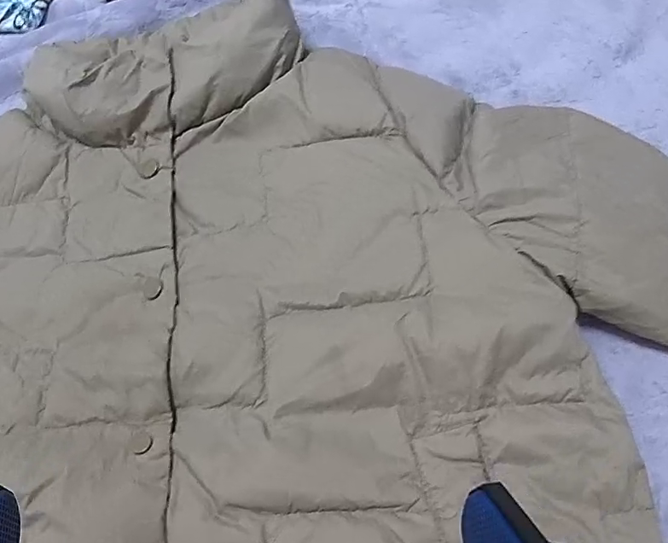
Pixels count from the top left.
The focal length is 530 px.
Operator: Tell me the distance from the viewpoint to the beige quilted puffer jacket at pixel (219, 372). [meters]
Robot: 0.290 m
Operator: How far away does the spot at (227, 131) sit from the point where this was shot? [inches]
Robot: 14.7 in
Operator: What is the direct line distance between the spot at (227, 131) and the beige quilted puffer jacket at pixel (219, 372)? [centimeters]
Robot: 18.2 cm
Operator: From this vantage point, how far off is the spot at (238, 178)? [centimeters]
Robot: 35.6 cm
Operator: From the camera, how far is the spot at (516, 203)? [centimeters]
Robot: 31.7 cm
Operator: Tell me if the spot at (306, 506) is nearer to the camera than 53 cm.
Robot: Yep
